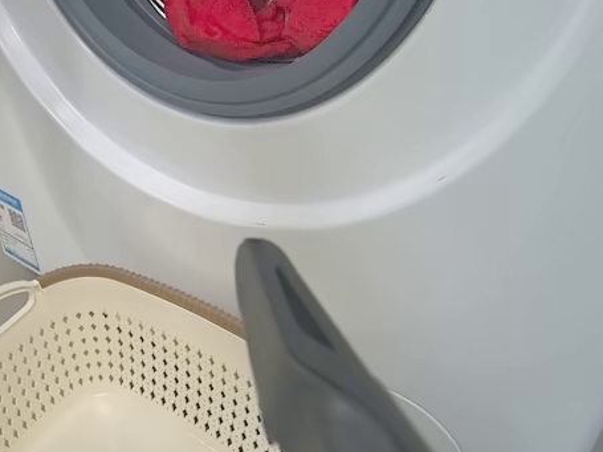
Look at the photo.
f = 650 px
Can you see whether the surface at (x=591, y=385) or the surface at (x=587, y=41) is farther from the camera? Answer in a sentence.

Of the surface at (x=591, y=385) and the surface at (x=587, y=41), the one sitting further away is the surface at (x=591, y=385).

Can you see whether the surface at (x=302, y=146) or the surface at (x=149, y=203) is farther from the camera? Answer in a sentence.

Of the surface at (x=302, y=146) and the surface at (x=149, y=203), the one sitting further away is the surface at (x=149, y=203).

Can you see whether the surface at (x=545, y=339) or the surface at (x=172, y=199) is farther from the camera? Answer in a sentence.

Of the surface at (x=545, y=339) and the surface at (x=172, y=199), the one sitting further away is the surface at (x=172, y=199).

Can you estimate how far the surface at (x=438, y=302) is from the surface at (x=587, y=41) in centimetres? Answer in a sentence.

distance from the surface at (x=587, y=41) to the surface at (x=438, y=302) is roughly 17.5 cm

